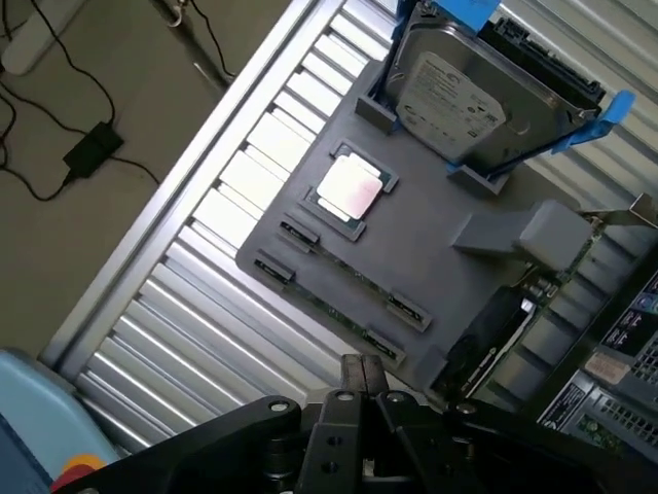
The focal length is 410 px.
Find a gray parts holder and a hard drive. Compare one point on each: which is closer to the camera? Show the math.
Gray parts holder: pixel (382, 277), depth ≈ 33.7 cm
Hard drive: pixel (485, 98), depth ≈ 21.7 cm
Depths: 21.7 < 33.7
Answer: hard drive
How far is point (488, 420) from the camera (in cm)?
9.8
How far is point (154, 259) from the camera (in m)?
0.349
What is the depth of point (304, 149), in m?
0.342
